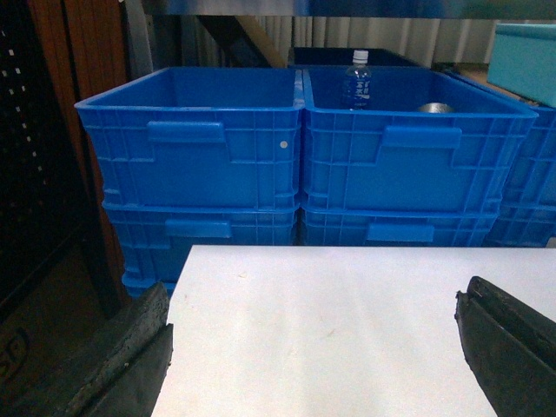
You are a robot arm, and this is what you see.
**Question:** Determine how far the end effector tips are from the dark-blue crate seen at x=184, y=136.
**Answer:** approx. 41.6 centimeters

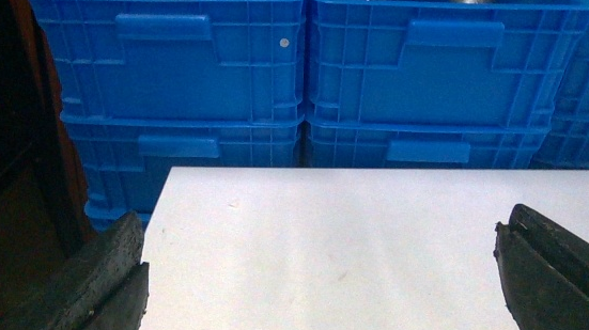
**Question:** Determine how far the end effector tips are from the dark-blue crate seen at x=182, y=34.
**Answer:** approx. 40.5 centimeters

